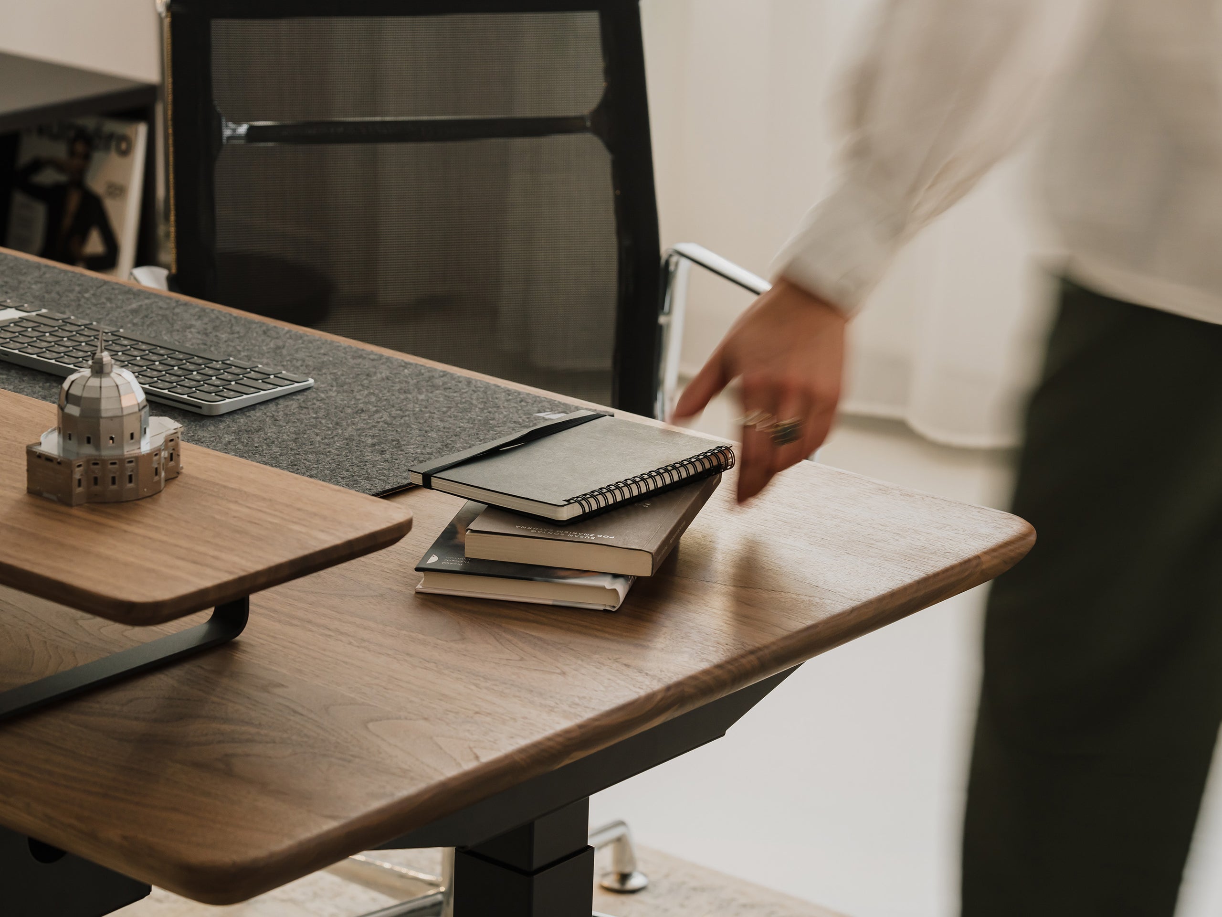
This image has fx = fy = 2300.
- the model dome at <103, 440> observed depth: 4.6 ft.
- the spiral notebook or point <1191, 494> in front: The spiral notebook.
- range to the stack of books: 5.0 ft.
